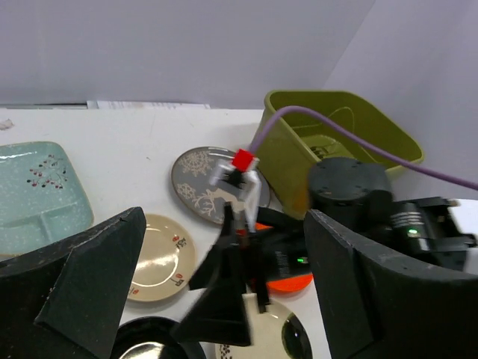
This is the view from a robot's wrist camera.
Query: For the fingertips, which is closer: the black plate located at (143, 334) or the plastic bin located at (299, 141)? Tell me briefly.
Result: closer: the black plate
Query: For the next grasp on the cream plate located at (166, 262), shift left or shift right? Tell me briefly.
Result: Easy: left.
Query: Along the gripper's pointing direction, how far is the fingertip plane from the cream plate located at (166, 262) in inches? Tell me briefly.
Result: About 4.6 in along the axis.
